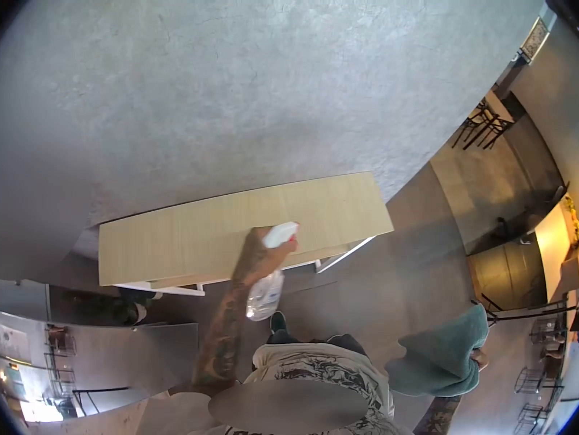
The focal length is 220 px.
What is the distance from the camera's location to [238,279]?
35.4 centimetres

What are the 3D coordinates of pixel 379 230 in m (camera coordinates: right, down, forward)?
(0.251, 0.035, 0.585)

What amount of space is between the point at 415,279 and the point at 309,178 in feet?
4.841

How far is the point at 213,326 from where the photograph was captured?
339 mm

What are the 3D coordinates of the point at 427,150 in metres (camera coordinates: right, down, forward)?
(0.425, -0.208, 0.569)

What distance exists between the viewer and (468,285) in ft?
4.763

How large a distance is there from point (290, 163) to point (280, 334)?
68.6 cm

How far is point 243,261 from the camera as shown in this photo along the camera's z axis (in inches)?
14.54

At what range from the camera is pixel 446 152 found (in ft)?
6.776

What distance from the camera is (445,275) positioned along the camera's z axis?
148.6 cm

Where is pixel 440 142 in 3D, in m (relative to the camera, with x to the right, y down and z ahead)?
(0.467, -0.232, 0.543)

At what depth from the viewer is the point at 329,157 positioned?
1.763ft

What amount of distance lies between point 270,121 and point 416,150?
45.4 centimetres

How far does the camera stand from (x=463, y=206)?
5.601ft

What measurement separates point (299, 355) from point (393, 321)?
158.4cm

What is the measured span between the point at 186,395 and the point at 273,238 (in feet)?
1.095

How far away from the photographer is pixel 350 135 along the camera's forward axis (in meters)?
0.471

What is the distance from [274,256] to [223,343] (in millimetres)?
184
